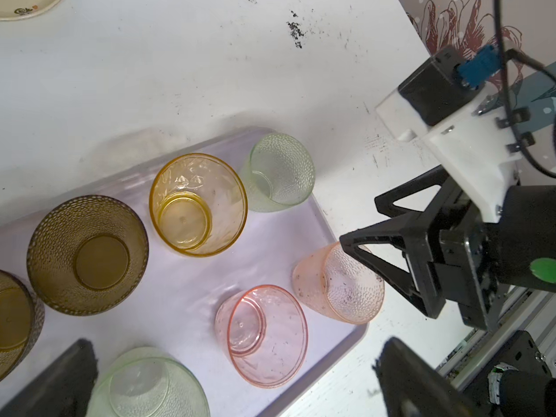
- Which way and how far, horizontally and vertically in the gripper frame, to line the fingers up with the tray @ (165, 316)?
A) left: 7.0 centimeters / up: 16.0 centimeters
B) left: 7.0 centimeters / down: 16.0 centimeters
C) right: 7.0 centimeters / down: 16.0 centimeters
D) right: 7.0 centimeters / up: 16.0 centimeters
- B
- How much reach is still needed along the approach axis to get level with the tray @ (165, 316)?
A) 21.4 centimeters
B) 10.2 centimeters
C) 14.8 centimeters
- C
